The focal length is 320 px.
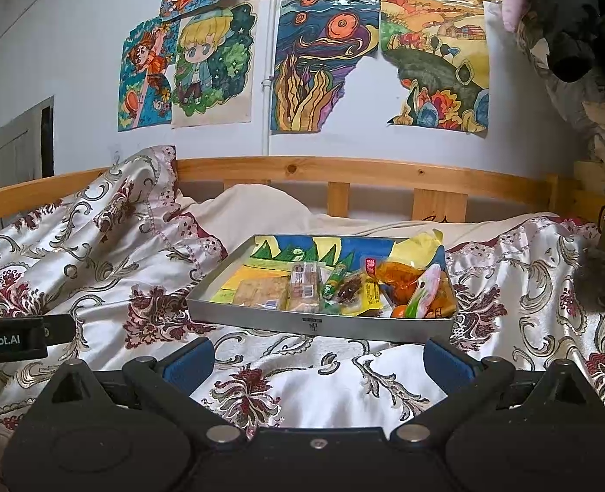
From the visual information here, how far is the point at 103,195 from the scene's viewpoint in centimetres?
56.9

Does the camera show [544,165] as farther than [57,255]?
Yes

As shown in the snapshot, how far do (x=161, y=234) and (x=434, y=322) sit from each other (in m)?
0.49

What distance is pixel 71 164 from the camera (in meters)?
1.03

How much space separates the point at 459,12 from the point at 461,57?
130 mm

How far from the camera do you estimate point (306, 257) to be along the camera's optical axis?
1.954 ft

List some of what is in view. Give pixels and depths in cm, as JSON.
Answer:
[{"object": "flat biscuit pack", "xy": [259, 292], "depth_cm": 45.7}, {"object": "shallow grey metal tray", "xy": [315, 325], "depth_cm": 38.0}, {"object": "cracker pack", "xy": [305, 290], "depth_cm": 43.0}, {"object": "wooden bed rail", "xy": [337, 171], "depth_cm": 69.6}, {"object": "green tube", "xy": [335, 284], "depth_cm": 43.9}, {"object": "yellow packet", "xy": [370, 297], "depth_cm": 40.4}]

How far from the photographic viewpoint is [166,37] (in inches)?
30.94

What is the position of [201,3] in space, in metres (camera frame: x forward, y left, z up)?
(0.723, 0.307, 0.715)

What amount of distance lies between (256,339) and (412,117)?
593 millimetres

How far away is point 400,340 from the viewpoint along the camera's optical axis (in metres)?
0.36

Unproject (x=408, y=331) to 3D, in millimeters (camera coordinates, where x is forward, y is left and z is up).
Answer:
(351, -122, -98)

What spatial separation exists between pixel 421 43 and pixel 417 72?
8.1 cm

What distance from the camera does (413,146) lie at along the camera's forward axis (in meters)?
0.70

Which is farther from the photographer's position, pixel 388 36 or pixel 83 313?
pixel 388 36

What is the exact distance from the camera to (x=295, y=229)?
65.8 cm

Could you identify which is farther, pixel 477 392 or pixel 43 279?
pixel 43 279

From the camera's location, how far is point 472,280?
451mm
